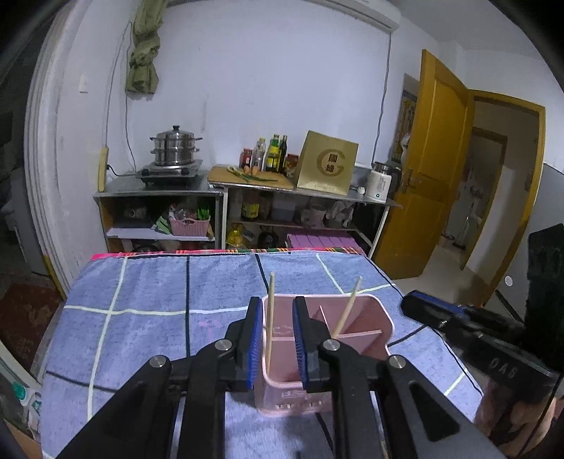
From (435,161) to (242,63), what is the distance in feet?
5.082

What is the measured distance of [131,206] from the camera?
1.043 meters

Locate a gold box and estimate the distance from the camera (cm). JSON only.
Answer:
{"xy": [325, 162], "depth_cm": 105.7}

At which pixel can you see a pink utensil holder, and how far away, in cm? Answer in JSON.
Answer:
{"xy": [373, 324], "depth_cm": 24.1}

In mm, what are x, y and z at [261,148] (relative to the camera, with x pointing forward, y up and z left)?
(1341, 661, 119)

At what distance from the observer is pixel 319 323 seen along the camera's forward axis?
0.095m

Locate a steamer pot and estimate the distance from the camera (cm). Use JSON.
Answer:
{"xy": [175, 146], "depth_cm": 96.8}

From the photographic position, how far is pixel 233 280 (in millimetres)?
440

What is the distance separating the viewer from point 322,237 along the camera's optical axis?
1.581m

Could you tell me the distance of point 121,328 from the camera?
277 millimetres

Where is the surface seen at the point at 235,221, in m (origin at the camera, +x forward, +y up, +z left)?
(1.436, 0.170, 0.296)

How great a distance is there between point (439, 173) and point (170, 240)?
198.1 centimetres

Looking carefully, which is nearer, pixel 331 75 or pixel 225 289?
pixel 225 289

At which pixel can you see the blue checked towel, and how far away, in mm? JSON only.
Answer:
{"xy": [148, 293], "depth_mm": 360}

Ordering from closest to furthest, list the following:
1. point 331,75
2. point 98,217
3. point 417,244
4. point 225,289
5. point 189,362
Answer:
point 189,362
point 225,289
point 98,217
point 331,75
point 417,244

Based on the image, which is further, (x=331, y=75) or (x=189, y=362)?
(x=331, y=75)

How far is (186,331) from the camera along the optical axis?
31.5 cm

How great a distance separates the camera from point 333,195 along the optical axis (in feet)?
3.781

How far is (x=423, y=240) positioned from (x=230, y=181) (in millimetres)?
1691

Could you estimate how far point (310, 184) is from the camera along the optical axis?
113.0 centimetres

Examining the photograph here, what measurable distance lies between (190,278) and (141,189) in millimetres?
799

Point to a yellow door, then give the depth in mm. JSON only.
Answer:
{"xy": [423, 169], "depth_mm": 1254}
